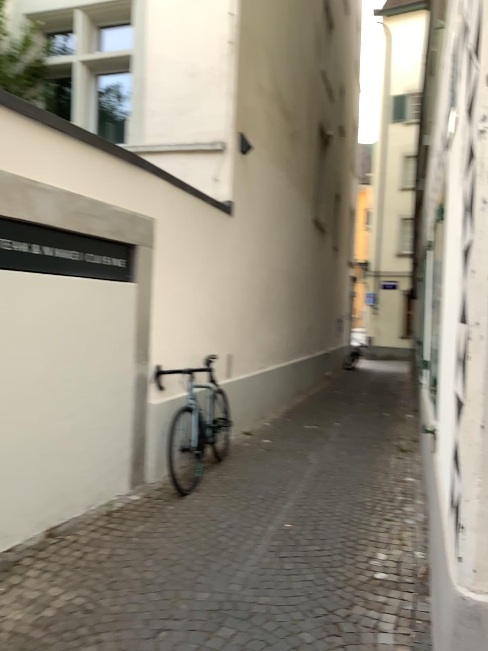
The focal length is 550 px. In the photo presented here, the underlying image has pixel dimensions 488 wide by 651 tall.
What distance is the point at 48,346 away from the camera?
132 inches

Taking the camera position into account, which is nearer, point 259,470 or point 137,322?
point 137,322

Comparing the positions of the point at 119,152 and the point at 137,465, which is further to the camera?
the point at 137,465

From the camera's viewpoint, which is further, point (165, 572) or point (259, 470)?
point (259, 470)

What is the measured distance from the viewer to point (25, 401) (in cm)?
319

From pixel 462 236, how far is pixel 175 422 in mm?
3448

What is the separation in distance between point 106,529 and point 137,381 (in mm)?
1190

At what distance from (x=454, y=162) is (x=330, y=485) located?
3.17 metres

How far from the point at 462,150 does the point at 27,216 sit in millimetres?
2382

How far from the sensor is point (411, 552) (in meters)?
3.26

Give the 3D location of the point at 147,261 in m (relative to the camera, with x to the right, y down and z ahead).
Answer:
(-0.76, -0.48, 4.28)

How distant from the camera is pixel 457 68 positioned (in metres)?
2.03

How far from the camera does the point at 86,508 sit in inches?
147

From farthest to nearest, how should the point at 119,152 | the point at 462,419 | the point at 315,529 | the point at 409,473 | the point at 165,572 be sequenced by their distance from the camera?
the point at 409,473, the point at 119,152, the point at 315,529, the point at 165,572, the point at 462,419

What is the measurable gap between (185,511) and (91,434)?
2.79 ft

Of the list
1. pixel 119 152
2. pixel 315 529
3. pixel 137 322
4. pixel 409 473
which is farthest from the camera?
pixel 409 473

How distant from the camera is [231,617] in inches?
102

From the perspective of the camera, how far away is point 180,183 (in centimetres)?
482

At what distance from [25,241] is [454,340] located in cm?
249

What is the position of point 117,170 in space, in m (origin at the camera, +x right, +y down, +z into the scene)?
(-0.91, -1.09, 3.91)

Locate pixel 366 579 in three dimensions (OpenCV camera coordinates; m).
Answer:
(0.65, 1.38, 2.94)

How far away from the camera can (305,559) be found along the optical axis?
126 inches

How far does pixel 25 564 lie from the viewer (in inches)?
115
